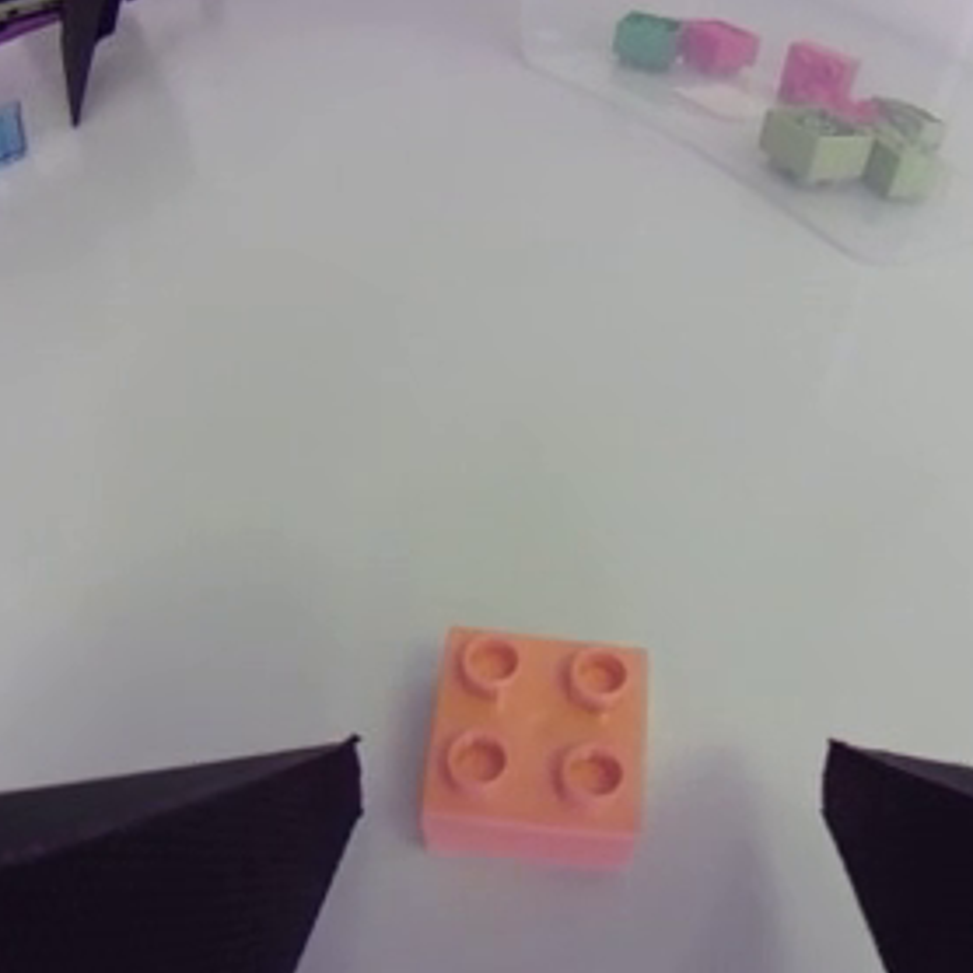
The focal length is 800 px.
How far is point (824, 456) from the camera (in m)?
0.186
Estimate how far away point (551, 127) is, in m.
0.289
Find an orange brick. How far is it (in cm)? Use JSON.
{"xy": [533, 747], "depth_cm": 11.2}
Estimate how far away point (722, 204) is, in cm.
26.2
